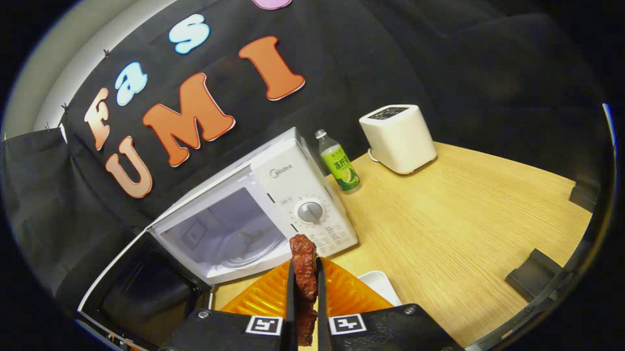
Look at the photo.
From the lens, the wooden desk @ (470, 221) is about 9.8 inches away.
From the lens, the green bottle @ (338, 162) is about 20.8 inches away.
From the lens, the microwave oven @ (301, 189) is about 11.8 inches away.
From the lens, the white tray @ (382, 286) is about 9.0 inches away.
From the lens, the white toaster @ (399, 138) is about 16.6 inches away.
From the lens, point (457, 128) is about 26.1 inches away.
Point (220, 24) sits 21.8 inches from the camera.
